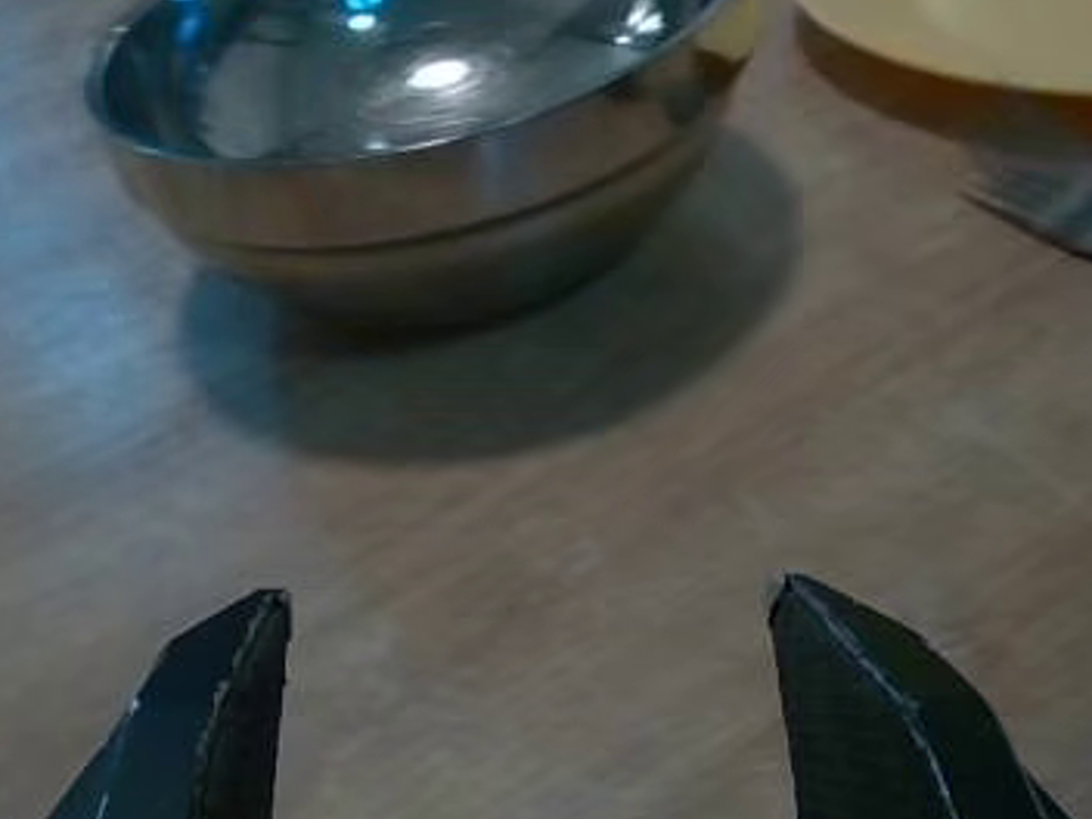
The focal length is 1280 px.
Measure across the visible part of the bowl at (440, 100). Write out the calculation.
Real size ~ 14.7 cm
Opposite edges: (129, 189), (753, 11)
Apparent size = sqrt((753 - 129)**2 + (189 - 11)**2) = 649 px
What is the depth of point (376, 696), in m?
0.238
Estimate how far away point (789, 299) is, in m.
0.296
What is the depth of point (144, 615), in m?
0.268
